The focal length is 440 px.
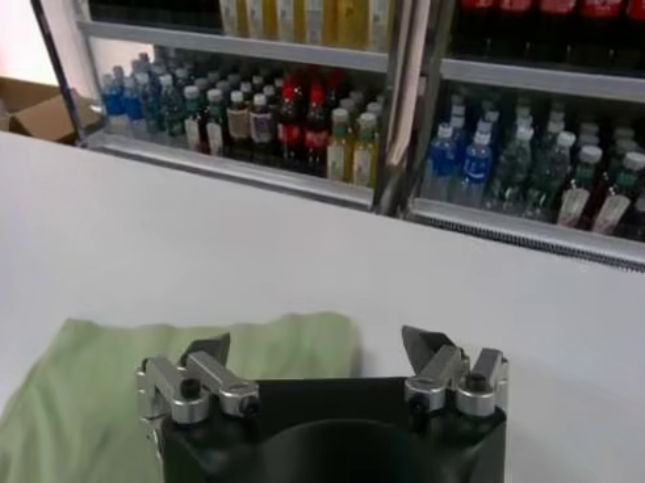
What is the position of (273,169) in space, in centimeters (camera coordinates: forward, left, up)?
(116.6, 13.1, 19.1)

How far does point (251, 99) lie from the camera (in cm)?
116.2

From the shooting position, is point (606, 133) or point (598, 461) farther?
point (606, 133)

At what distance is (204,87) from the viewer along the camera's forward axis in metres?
1.201

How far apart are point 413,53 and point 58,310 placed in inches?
30.75

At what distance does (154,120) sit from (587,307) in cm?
125.6

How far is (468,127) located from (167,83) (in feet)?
2.638

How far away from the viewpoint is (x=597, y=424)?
0.212 meters

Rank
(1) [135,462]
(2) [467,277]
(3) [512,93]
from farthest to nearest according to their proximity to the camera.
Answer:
(3) [512,93], (2) [467,277], (1) [135,462]

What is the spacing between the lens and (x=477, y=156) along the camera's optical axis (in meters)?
0.988

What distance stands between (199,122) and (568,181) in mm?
938

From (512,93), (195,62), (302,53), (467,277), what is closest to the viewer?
(467,277)

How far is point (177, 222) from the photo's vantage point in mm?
330

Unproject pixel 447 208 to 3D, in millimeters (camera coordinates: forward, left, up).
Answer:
(1065, -300, 81)

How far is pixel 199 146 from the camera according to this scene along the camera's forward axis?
49.47 inches

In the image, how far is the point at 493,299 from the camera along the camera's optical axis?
27.3 centimetres

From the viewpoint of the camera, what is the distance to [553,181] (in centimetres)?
96.6

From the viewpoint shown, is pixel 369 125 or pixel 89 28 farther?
pixel 89 28

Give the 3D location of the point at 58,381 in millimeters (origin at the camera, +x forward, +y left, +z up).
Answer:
(221, 138, -73)

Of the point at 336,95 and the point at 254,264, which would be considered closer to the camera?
the point at 254,264

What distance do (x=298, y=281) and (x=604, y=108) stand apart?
1.070 metres

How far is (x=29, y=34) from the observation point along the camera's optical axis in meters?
2.047

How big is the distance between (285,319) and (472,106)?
995 millimetres
